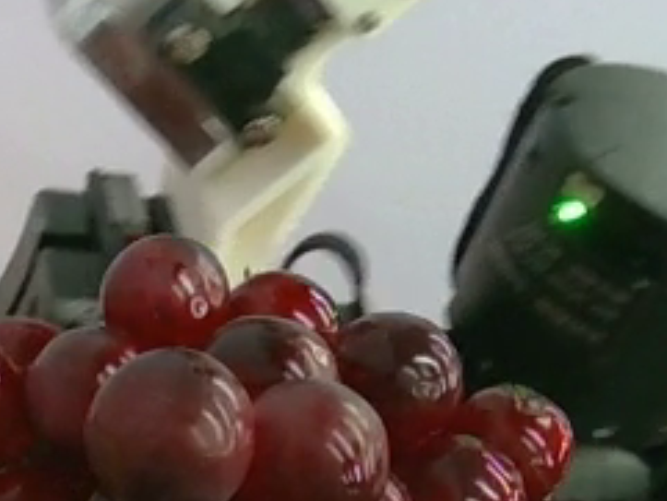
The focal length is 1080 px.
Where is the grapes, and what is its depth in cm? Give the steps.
Position in the image: (225, 441)
Edges: (84, 435), (253, 435)
Size in pixels = 253 - 84 = 169 px
Actual size ≈ 1.9 cm
Distance from the camera = focal length * actual size / size in pixels = 1080 * 1.9 / 169 = 12.1 cm
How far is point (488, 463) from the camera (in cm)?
15.0
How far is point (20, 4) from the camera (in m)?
0.757
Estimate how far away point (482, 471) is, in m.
0.149
